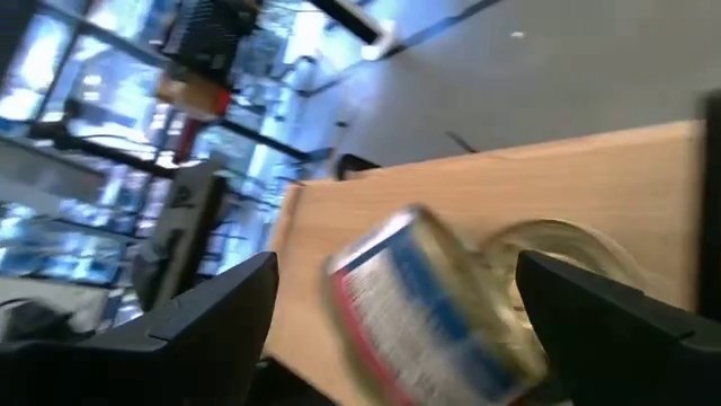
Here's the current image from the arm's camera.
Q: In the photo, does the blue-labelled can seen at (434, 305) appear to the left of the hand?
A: No.
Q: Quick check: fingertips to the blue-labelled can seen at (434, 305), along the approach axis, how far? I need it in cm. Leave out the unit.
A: 2.6
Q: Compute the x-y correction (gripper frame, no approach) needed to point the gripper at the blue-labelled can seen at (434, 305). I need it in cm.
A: 1.7 to the right, 3.3 down
